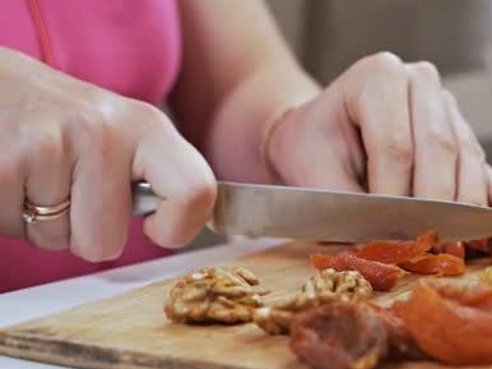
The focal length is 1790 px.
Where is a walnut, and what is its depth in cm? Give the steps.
Location: (314, 299)
Endpoints: (255, 322), (363, 277)
Size in the image = sqrt((363 - 255)^2 + (322 - 277)^2) = 117 px
Real size ≈ 4.8 cm
Distance from the camera = focal length * real size / size in the image = 1790 * 4.8 / 117 = 73.4 cm
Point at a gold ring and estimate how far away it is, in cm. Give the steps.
Location: (43, 212)
Endpoints: (22, 215), (69, 208)
Size in the image = sqrt((69 - 22)^2 + (215 - 208)^2) = 48 px
Real size ≈ 2.1 cm
Distance from the camera = focal length * real size / size in the image = 1790 * 2.1 / 48 = 78.3 cm
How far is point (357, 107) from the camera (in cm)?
91.7
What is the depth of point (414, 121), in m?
0.905
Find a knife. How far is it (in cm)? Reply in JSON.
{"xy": [339, 216], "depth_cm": 84.4}
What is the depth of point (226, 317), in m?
0.727
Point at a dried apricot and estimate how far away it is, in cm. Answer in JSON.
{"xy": [463, 322], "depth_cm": 66.4}
